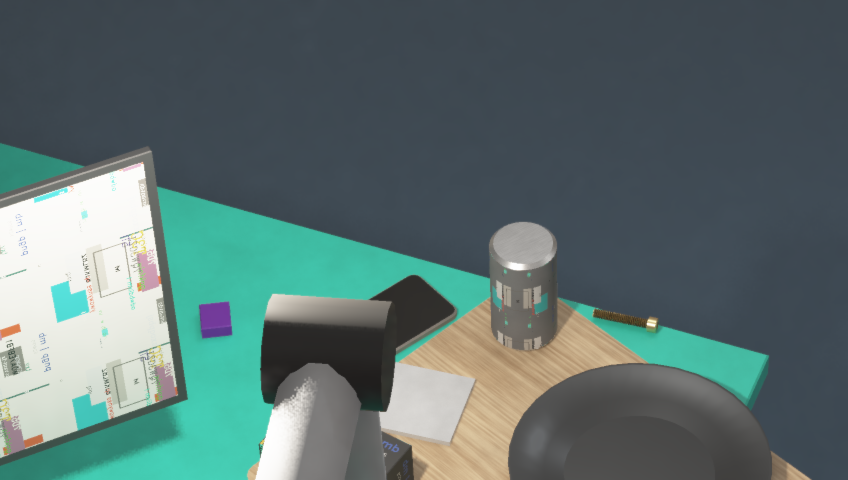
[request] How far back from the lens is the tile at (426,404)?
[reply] 2.65 metres.
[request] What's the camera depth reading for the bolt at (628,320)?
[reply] 2.71 metres.
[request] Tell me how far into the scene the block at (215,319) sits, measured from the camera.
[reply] 2.72 metres.
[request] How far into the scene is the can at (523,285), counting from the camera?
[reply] 2.63 metres.
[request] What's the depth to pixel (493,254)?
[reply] 2.63 metres.
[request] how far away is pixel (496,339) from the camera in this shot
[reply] 2.71 metres.
